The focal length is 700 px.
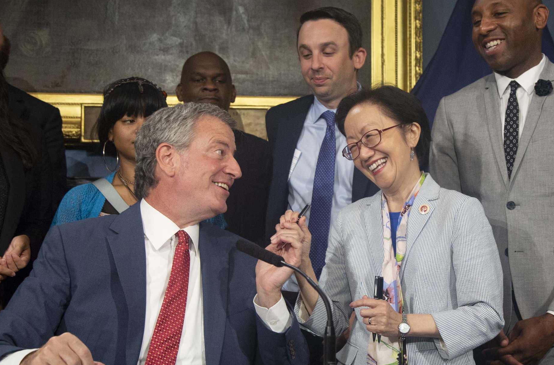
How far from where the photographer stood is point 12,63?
399 cm

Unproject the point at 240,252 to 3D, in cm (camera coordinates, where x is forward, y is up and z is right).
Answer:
(244, -24, -12)

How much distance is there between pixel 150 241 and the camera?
7.66 ft

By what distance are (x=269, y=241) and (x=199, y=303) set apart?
3.51 ft

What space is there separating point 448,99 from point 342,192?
63 centimetres

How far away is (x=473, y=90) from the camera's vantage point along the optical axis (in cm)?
303

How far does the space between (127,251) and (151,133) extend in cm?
47

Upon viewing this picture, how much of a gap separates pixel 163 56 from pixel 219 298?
7.15 ft

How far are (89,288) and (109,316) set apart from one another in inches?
4.4

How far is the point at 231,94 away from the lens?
3.95 meters

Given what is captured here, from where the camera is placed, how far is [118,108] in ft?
10.6

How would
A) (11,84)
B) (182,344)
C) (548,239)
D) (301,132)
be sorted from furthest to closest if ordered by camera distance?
(11,84) > (301,132) > (548,239) > (182,344)

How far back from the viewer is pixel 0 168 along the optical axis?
2894 mm

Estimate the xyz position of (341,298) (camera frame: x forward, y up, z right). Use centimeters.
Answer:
(255, -42, 23)

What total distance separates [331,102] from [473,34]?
72cm

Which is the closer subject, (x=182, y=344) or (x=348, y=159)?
(x=182, y=344)

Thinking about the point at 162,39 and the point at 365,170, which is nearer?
the point at 365,170

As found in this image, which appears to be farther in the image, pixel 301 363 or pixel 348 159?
pixel 348 159

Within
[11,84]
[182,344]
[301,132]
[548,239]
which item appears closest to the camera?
[182,344]

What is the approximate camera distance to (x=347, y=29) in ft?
11.1

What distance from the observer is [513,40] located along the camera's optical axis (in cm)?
291

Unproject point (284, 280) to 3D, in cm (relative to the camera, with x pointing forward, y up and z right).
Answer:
(212, -30, 2)

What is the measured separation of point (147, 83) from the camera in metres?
3.31
